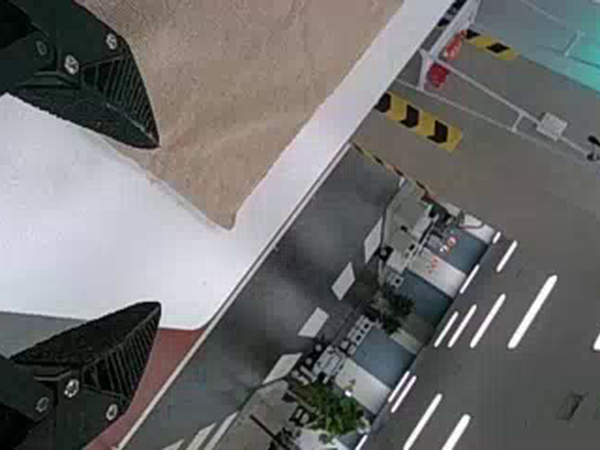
Check whether the distance from the camera to the point at [62, 295] is below 800 millimetres. Write 1 for yes and 0 for no.
Answer:
1
Could you estimate how far the towel at [254, 85] is from the camera?
Answer:
Roughly 387 millimetres
What's the depth to the point at [182, 75]?
Answer:
Roughly 309 millimetres
Report the depth value at the point at [209, 17].
Answer:
Roughly 302 millimetres
How much extra distance from the camera does the point at [265, 342] have compared with the point at [591, 199]?
Answer:
Roughly 3035 millimetres
How far away does the point at [524, 135] sit from the point where this was shot?
Answer:
Roughly 2031 millimetres
Estimate the true distance between the point at [62, 295] and the towel at [254, 85].
Answer:
Roughly 249 millimetres
What distance is there between the point at [265, 342] and the point at [524, 135]?
Answer:
Roughly 3889 millimetres
